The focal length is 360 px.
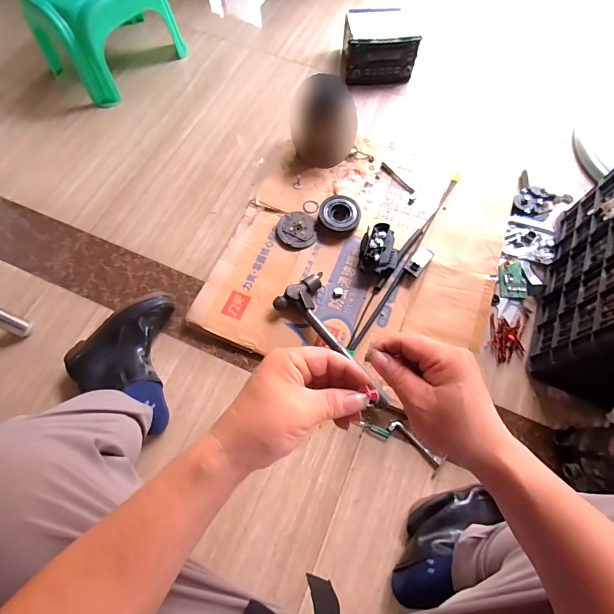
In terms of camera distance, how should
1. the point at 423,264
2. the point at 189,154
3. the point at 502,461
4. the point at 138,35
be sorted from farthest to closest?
the point at 138,35
the point at 189,154
the point at 423,264
the point at 502,461

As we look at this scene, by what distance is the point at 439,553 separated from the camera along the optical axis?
1.867 feet

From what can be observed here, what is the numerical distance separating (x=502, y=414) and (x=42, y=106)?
157.1cm

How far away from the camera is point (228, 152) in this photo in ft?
3.315

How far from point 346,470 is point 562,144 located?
1093mm

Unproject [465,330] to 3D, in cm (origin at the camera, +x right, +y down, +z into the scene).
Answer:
(35.1, 5.1, 79.0)

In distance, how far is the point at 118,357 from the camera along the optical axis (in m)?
0.734

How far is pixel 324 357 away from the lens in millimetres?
292

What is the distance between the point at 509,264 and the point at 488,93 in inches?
23.54

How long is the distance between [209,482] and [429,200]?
89.2 centimetres

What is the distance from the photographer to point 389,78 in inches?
43.49

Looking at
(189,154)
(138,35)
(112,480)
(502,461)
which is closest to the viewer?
(502,461)

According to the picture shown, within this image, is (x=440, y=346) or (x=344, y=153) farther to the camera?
(x=344, y=153)

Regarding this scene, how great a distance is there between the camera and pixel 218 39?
4.107 ft

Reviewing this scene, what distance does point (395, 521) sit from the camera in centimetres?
68.9

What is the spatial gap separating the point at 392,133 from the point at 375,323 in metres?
0.585

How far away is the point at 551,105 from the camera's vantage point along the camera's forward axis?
43.10 inches

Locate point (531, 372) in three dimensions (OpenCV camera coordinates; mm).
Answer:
(490, 143, 778)

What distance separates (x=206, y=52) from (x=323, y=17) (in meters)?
0.428

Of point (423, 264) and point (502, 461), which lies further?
point (423, 264)

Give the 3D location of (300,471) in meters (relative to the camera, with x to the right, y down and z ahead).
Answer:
(-0.012, 0.326, 0.708)

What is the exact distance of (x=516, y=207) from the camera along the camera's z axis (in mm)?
925

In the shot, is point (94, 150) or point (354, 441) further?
point (94, 150)
